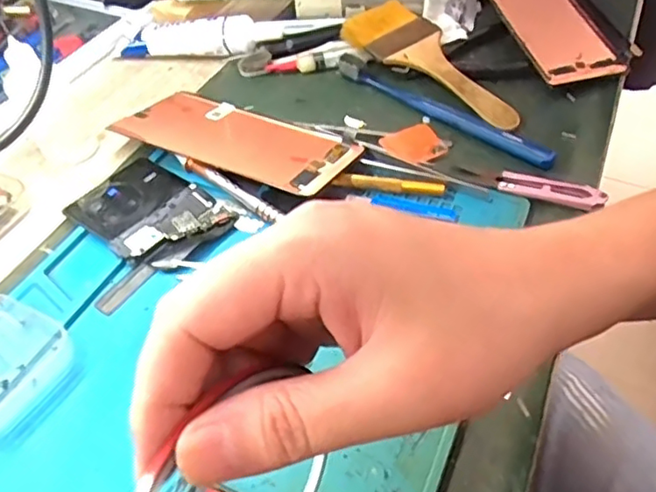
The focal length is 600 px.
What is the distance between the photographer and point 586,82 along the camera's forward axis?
1.460 feet

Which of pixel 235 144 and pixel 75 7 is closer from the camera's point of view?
pixel 235 144

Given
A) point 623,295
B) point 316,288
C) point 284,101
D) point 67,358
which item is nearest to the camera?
point 316,288

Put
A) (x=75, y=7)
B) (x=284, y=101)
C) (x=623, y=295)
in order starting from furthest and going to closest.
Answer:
(x=75, y=7)
(x=284, y=101)
(x=623, y=295)

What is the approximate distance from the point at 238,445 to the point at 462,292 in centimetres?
7.1

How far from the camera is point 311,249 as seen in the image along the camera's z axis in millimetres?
158

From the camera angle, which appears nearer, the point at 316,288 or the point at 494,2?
the point at 316,288

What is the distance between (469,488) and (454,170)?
0.687ft

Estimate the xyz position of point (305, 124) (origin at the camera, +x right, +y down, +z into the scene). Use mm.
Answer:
(-15, -85, 429)

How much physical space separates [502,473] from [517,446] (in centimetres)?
1.6

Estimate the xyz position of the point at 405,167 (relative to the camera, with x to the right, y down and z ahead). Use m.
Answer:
(0.051, -0.051, 0.390)

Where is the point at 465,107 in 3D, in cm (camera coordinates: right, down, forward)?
(10.2, -10.3, 43.8)

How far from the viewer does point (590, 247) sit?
18.1 centimetres

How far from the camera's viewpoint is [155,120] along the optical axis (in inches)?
16.95

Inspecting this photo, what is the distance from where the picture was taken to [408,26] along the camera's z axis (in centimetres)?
48.7

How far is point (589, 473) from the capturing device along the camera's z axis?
1.643 feet

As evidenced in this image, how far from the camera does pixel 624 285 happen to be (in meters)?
0.180

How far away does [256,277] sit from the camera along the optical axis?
15.8 centimetres

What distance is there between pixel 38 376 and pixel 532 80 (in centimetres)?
38.3

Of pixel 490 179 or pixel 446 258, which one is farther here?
pixel 490 179

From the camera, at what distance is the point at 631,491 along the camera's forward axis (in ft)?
1.558

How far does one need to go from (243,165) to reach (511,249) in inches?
9.51
